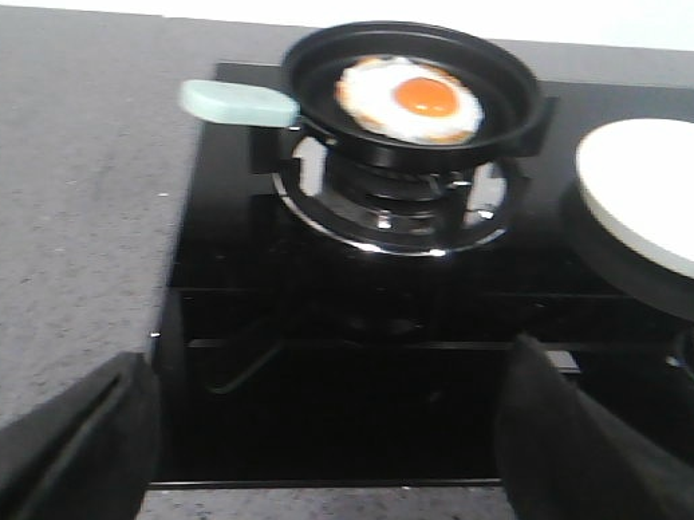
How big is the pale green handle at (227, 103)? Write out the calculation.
Real size ≈ 6.2 cm
Edges: (180, 98), (297, 111)
Apparent size = √((297 − 180)² + (111 − 98)²) = 118 px
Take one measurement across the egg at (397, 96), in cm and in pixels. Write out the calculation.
Real size ≈ 9.8 cm
Edges: (339, 80), (482, 121)
Apparent size = √((482 − 339)² + (121 − 80)²) = 149 px
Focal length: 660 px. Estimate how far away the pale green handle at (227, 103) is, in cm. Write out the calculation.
Distance = focal length × real size / apparent size = 660 × 6.2 / 118 = 34.7 cm
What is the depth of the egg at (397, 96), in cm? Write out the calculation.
Distance = focal length × real size / apparent size = 660 × 9.8 / 149 = 43.4 cm
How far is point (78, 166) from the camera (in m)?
0.46
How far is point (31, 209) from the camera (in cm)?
42.4
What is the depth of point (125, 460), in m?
0.10
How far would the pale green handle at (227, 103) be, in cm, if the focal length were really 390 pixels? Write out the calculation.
Distance = focal length × real size / apparent size = 390 × 6.2 / 118 = 20.5 cm
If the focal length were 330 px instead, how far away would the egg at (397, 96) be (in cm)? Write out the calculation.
Distance = focal length × real size / apparent size = 330 × 9.8 / 149 = 21.7 cm
